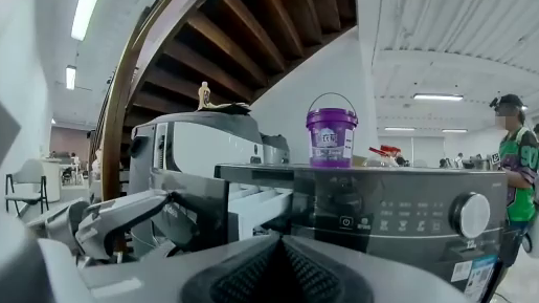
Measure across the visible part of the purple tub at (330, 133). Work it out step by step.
Physical size: about 13.6 cm
Edges: (308, 133), (353, 139)
Size in the image = sqrt((353 - 308)^2 + (139 - 133)^2) = 45 px
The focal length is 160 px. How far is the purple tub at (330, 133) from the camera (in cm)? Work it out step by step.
Depth = focal length * physical size / size in the image = 160 * 13.6 / 45 = 48.4 cm
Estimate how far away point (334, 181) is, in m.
0.223
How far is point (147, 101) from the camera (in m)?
1.139
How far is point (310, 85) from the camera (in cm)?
170.8
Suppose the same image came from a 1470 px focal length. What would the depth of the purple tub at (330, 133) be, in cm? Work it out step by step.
Depth = focal length * physical size / size in the image = 1470 * 13.6 / 45 = 444.3 cm
